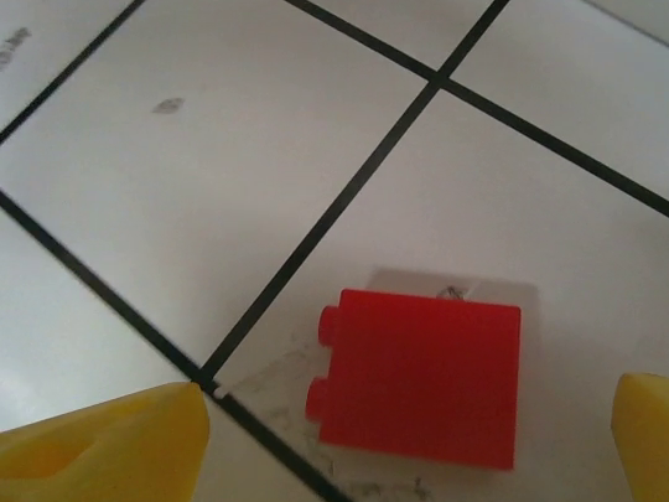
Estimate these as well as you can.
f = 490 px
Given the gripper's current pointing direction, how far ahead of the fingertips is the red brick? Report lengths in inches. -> 0.3 inches.
